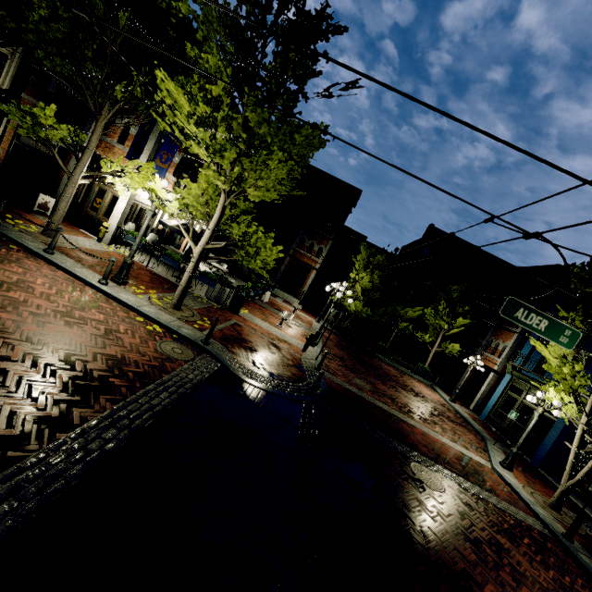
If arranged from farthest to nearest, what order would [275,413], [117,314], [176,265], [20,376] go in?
[176,265]
[117,314]
[275,413]
[20,376]

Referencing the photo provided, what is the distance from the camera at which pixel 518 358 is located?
17984 mm

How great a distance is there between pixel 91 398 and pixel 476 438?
16909 millimetres

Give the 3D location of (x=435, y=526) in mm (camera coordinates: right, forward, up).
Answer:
(2877, 6117, -4769)

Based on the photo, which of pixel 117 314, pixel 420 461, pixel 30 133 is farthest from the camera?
pixel 30 133

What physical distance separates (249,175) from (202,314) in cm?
548

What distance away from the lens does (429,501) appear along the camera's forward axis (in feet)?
22.7

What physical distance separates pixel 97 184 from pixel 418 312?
879 inches

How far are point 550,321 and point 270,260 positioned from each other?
23.3 feet

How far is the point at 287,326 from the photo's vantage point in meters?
16.7

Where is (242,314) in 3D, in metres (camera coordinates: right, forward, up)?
(-2.56, 14.23, -0.87)

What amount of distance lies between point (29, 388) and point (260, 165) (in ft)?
22.2

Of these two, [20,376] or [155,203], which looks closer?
[20,376]

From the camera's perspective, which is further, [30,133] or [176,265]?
[176,265]

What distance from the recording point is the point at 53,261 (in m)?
8.74

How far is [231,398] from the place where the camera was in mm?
6828

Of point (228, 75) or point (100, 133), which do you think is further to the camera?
point (100, 133)

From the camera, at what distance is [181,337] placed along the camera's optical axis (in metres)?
8.45

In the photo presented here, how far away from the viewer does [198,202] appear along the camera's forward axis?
9.62 meters

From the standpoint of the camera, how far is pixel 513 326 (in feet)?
69.6

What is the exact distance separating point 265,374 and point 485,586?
6377 millimetres

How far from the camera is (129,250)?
13.9 metres

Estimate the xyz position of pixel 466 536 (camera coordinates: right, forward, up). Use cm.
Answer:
(366, 634, -516)
